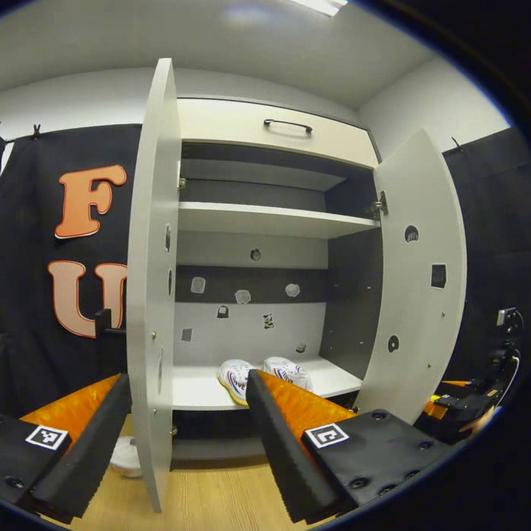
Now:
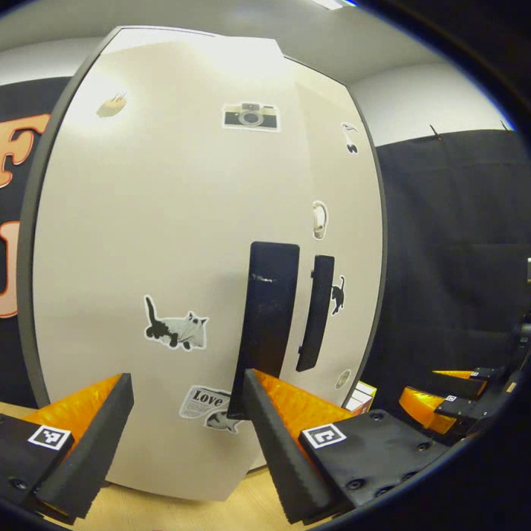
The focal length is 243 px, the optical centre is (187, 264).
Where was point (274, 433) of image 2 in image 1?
on the gripper
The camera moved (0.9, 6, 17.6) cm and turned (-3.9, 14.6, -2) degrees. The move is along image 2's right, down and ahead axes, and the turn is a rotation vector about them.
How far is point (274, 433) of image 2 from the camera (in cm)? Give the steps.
Match in image 1: it moves with the camera, so can't triangulate
Estimated depth ≈ 7.5 cm
